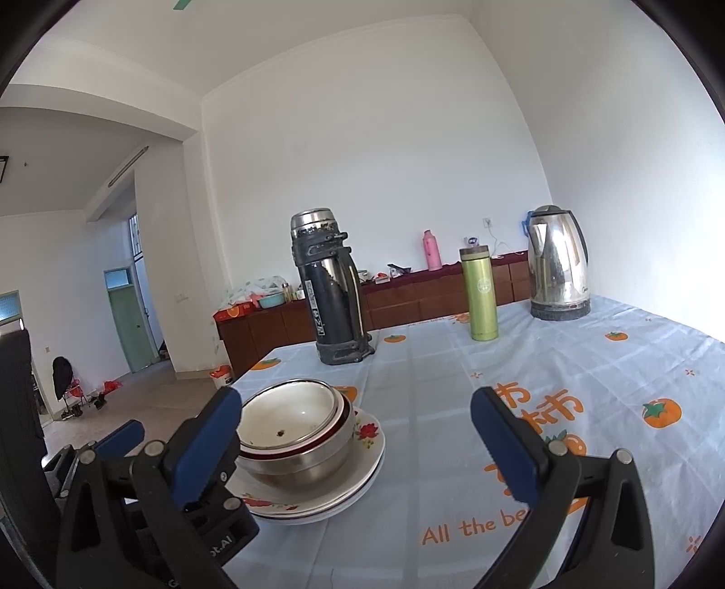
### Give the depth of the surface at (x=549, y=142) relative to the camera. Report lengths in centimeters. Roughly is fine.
174 centimeters.

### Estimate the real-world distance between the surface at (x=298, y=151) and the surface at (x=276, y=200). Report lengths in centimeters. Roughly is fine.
~58 centimeters

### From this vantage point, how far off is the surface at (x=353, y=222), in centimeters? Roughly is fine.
It's about 258 centimeters away.

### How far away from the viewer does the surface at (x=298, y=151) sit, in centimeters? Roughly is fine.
Its depth is about 252 centimeters.

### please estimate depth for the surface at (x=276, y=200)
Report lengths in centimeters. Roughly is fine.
268 centimeters or so.

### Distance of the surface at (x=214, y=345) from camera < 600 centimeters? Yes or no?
Yes

